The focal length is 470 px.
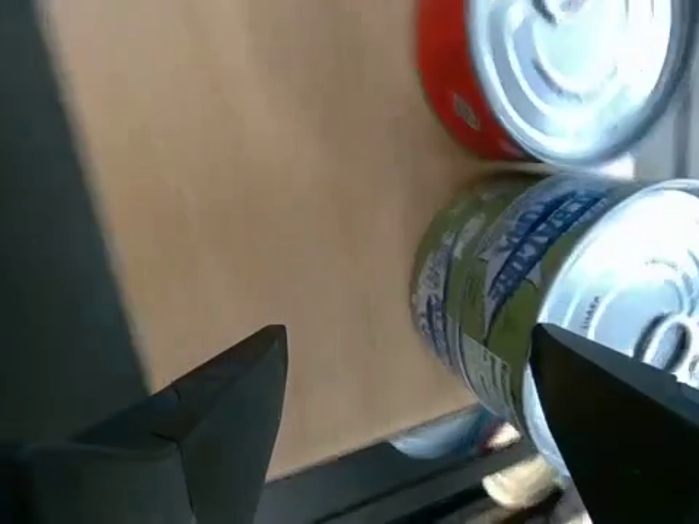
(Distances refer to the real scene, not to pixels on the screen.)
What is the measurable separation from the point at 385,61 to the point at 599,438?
121 mm

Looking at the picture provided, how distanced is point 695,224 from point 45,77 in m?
0.175

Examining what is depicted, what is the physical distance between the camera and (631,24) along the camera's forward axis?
0.139 m

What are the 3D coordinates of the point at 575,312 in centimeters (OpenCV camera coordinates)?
(5.7, 1.3, 11.7)

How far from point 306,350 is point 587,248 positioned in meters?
0.094

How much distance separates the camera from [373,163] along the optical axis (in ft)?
0.507

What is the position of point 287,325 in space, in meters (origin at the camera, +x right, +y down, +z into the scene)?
(-0.020, 0.021, 0.157)

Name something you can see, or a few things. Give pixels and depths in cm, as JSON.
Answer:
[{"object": "green-labelled can", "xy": [580, 312], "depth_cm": 11.8}, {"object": "red-sided can", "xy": [558, 73], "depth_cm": 13.3}]

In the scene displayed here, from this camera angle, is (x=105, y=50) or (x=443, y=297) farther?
(x=443, y=297)

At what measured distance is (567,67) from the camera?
134 millimetres

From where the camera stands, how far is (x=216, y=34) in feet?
0.427

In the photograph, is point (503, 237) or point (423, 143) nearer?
point (503, 237)

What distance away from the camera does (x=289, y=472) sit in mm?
171

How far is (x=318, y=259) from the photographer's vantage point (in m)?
0.156

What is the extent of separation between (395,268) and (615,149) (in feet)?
0.264

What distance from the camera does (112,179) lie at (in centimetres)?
13.0

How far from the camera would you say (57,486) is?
39 millimetres
